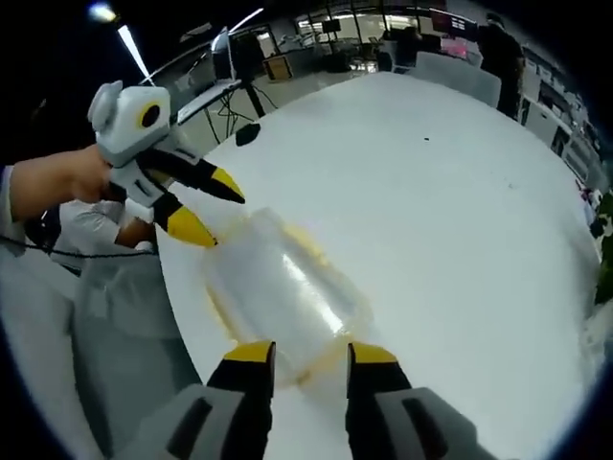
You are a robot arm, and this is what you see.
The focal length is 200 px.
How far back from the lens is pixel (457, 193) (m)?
0.252m

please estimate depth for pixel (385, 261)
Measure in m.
0.233m

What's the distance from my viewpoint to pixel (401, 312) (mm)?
197mm

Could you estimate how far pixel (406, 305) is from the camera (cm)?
20.0cm

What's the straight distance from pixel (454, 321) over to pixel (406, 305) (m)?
0.066m

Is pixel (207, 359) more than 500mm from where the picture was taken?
nope

